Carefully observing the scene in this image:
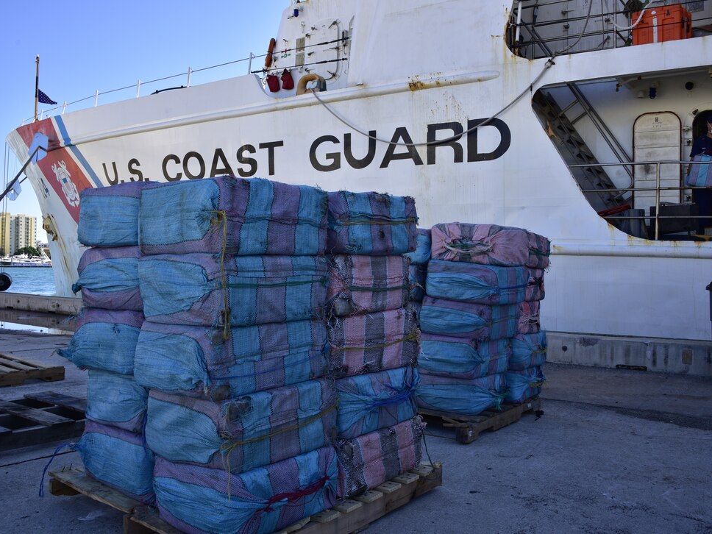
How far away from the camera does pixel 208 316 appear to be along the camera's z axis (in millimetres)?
2792

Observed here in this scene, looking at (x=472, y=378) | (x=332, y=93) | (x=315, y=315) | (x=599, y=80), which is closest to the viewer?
(x=315, y=315)

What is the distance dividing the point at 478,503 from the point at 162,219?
7.34 feet

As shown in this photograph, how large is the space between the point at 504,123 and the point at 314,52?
3999mm

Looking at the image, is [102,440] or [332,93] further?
[332,93]

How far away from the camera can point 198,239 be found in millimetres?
2828

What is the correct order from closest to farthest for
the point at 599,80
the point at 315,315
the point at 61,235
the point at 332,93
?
the point at 315,315 → the point at 599,80 → the point at 332,93 → the point at 61,235

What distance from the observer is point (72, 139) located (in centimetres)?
1429

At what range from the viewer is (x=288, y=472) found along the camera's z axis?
296cm

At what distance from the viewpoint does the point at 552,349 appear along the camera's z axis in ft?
27.4

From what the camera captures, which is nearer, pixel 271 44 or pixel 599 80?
pixel 599 80

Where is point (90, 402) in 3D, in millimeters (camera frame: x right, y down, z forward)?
(-1370, 700, 3479)

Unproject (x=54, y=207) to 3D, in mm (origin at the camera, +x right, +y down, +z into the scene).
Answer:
(-6777, -1332, 15208)

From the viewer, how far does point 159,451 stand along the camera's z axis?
117 inches

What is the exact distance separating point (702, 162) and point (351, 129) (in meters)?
4.81

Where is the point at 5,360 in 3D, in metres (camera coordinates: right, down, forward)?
(-3.83, 1.02, 7.39)

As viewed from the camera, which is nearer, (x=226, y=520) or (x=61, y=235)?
(x=226, y=520)

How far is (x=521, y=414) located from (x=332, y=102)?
245 inches

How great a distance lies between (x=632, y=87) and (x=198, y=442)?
26.8ft

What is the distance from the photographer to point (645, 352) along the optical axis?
778 cm

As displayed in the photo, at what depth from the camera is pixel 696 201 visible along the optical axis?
8.51 meters

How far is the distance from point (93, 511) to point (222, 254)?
1665 millimetres

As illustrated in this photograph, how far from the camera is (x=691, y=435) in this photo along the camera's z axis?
16.6 feet
